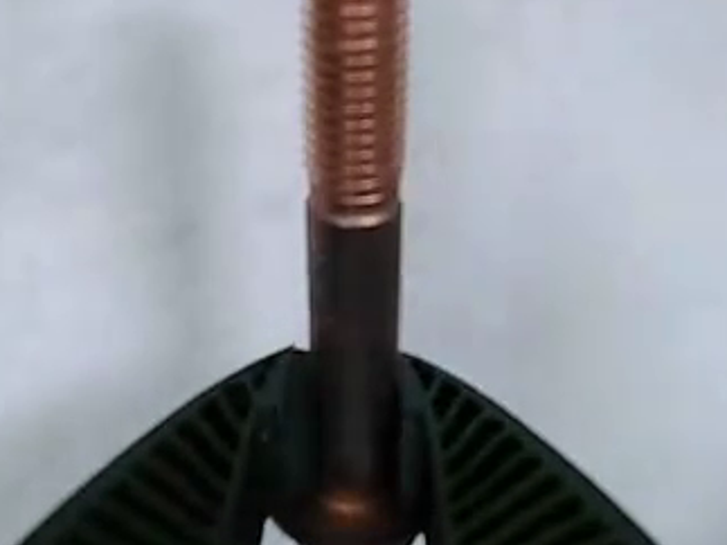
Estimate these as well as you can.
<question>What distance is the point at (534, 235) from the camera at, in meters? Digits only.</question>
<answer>0.165</answer>
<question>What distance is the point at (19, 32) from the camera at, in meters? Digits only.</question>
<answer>0.130</answer>
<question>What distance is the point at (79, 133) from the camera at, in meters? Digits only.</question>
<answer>0.137</answer>
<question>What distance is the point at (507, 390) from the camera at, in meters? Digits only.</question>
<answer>0.178</answer>
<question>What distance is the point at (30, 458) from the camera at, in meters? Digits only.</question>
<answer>0.156</answer>
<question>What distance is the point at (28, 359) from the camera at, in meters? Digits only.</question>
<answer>0.149</answer>
